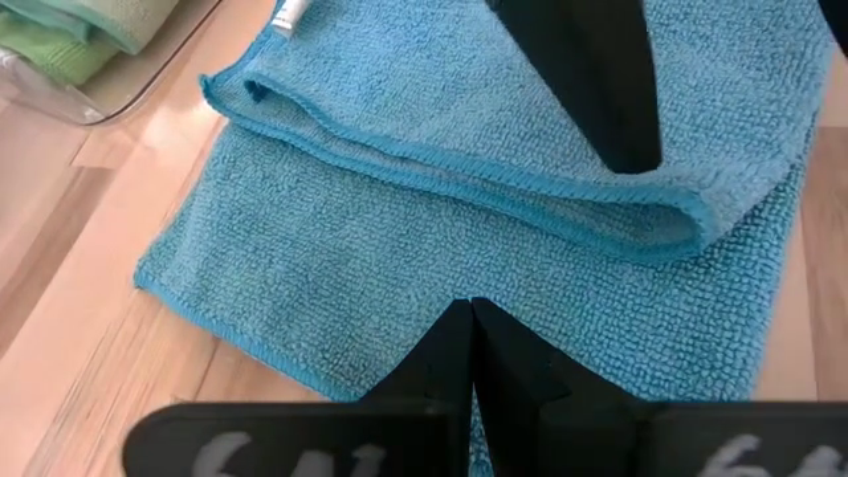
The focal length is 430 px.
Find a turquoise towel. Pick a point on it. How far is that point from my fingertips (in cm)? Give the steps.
Where the fingertips would meet: at (467, 317), depth ≈ 11.0 cm
Turquoise towel: at (437, 172), depth ≈ 13.9 cm
Ahead = object depth - fingertip depth = 13.9 - 11.0 = 2.9 cm
Right of the fingertips ≈ -0.7 cm
Down from the fingertips ≈ -4.2 cm
Total distance = sqrt(ahead^2 + right^2 + down^2) = sqrt(2.9^2 + (-0.7)^2 + (-4.2)^2) = 5.2 cm
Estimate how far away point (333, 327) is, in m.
0.129
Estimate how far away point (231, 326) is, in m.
0.136
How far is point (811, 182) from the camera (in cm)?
11.5
